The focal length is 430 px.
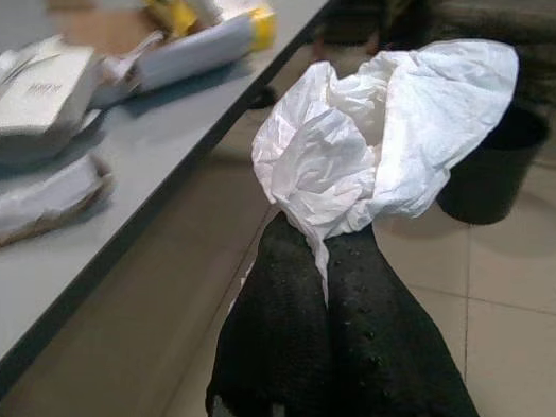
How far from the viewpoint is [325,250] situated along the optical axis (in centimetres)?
7.4

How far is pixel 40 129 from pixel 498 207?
1.005 metres

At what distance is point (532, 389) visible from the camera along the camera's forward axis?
2.637ft

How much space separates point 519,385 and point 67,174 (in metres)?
0.881

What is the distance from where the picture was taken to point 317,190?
0.085 metres

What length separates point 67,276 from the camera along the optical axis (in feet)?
0.699

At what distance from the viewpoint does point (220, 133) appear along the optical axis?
313 mm

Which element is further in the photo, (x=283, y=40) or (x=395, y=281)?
(x=283, y=40)

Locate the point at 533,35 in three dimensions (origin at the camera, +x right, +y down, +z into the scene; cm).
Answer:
(61.0, -41.3, 101.4)

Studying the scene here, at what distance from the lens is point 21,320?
0.195 metres

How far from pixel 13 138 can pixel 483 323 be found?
0.898 metres

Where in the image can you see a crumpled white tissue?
(379, 136)

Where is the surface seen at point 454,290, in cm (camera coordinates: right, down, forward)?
(38.2, 17.7, 93.8)

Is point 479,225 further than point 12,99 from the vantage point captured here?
Yes

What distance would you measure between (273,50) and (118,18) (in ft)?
0.540

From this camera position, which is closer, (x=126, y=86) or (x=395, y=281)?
(x=395, y=281)

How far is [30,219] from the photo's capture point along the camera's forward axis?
224mm

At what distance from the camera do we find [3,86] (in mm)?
272
